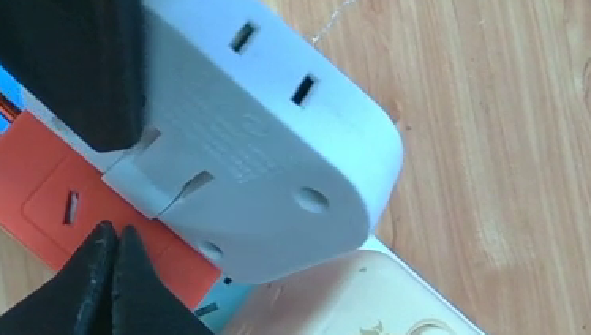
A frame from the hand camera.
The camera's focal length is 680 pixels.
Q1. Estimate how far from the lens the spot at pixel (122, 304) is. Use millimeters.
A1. 96 millimetres

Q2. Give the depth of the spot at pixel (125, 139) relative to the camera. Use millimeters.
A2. 117 millimetres

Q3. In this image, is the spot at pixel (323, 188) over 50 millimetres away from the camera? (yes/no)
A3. yes

